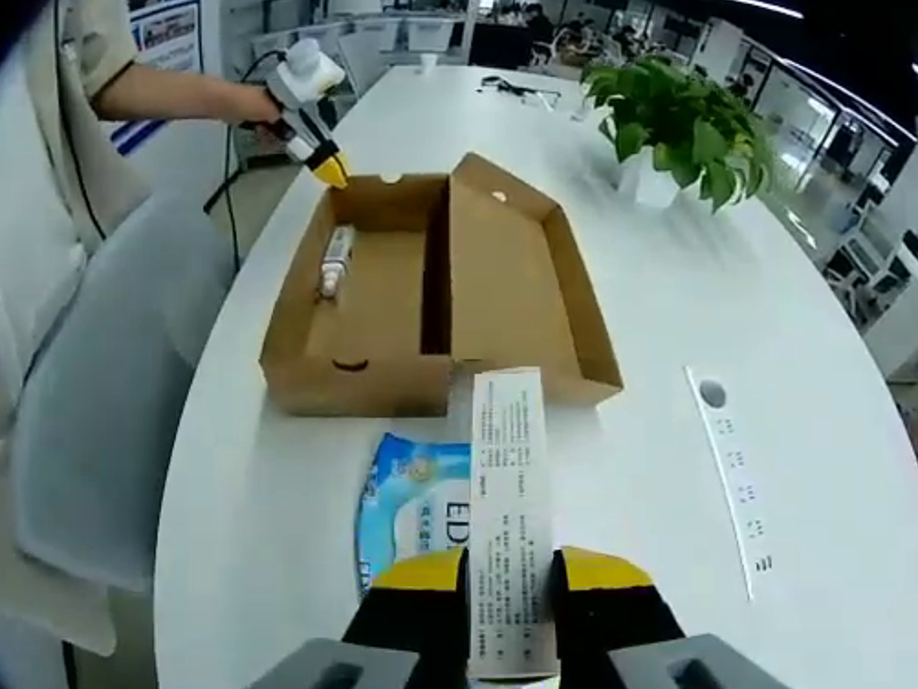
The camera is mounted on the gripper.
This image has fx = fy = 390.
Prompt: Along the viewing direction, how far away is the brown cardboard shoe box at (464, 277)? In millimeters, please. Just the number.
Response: 336

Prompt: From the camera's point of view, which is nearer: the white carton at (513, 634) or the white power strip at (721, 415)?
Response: white carton

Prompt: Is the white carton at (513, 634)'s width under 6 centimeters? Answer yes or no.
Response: yes

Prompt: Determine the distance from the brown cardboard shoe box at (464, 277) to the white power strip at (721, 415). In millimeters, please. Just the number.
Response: 325

